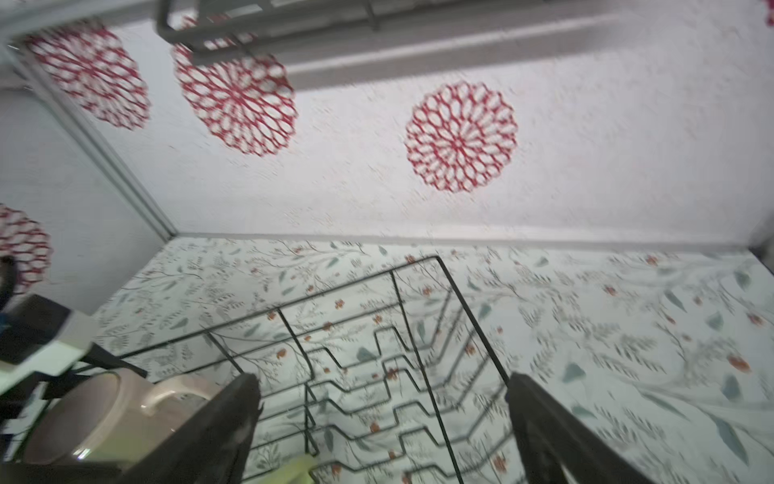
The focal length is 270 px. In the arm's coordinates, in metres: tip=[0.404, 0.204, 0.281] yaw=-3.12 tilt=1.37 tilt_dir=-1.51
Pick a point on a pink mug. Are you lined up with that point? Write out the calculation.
Pink mug: at (105, 418)
Going straight down, the gripper lands: below the picture
Error right in the picture ≈ -0.262 m
Error up in the picture ≈ 0.049 m
Picture right, in the arm's axes = (cos(yaw), sin(yaw)) = (cos(-3.12), sin(-3.12)) = (-1.000, -0.022)
Picture up, in the arm's axes = (-sin(yaw), cos(yaw)) = (0.022, -1.000)
Move = error right * picture right + error up * picture up = -0.262 * (-1.000, -0.022) + 0.049 * (0.022, -1.000) = (0.263, -0.043) m
Goal = tip + move = (0.404, 0.204) + (0.263, -0.043) = (0.667, 0.161) m
Distance to move = sqrt(0.263^2 + (-0.043)^2) = 0.266 m
Lined up (within 0.02 m)? 0.266 >= 0.02, so no
